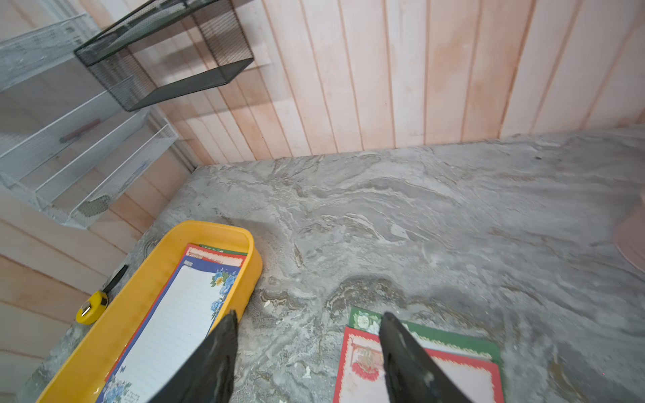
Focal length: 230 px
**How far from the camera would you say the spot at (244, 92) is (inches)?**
23.3 in

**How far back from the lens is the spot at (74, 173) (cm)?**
51.4 cm

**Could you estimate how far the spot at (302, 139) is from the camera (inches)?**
24.8 in

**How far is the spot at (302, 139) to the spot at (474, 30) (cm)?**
40.5 cm

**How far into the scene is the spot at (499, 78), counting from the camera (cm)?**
39.3 cm

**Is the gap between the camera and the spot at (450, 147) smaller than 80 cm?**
yes

